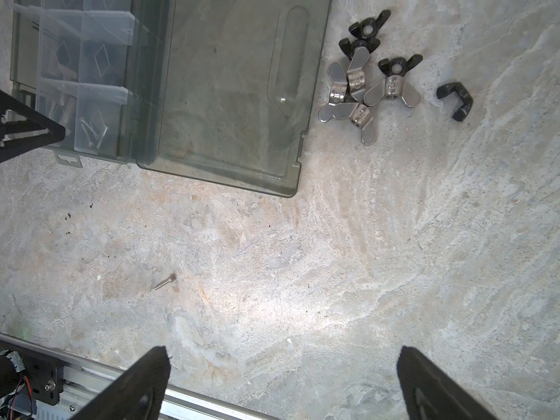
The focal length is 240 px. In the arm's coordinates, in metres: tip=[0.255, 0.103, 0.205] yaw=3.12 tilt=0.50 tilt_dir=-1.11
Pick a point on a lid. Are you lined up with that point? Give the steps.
Lid: at (240, 66)
Going straight down, the gripper lands at: (320, 262)
Error right in the image ≈ -0.095 m
Error up in the image ≈ 0.226 m
Image right, in the arm's axes = (cos(yaw), sin(yaw)) = (cos(3.12), sin(3.12)) = (-1.000, 0.022)
Image up, in the arm's axes = (-sin(yaw), cos(yaw)) = (-0.022, -1.000)
Move = error right × image right + error up × image up = -0.095 × (-1.000, 0.022) + 0.226 × (-0.022, -1.000) = (0.090, -0.228) m
Goal = tip + move = (0.255, 0.103) + (0.090, -0.228) = (0.345, -0.125) m
Length of the move = √(0.090² + (-0.228)²) = 0.245 m
Lined up (within 0.02 m)? 0.245 ≥ 0.02, so no
